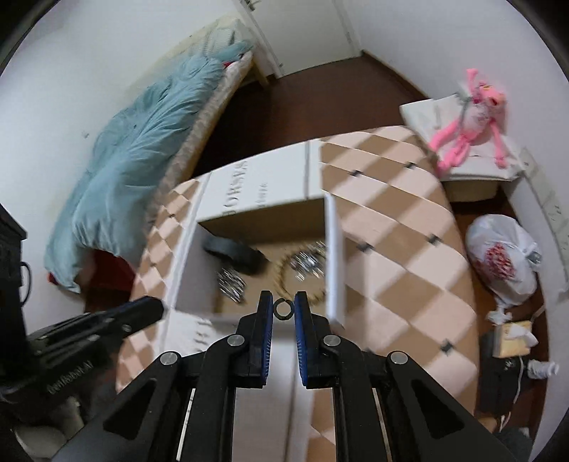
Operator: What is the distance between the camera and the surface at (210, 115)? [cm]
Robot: 80.7 centimeters.
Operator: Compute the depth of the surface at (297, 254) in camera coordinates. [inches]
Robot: 10.4 inches.
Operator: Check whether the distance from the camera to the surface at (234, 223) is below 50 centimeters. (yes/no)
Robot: Yes.
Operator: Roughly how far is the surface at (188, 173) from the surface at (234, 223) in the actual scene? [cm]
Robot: 55.3 centimeters.
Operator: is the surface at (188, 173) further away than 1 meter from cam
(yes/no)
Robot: No.
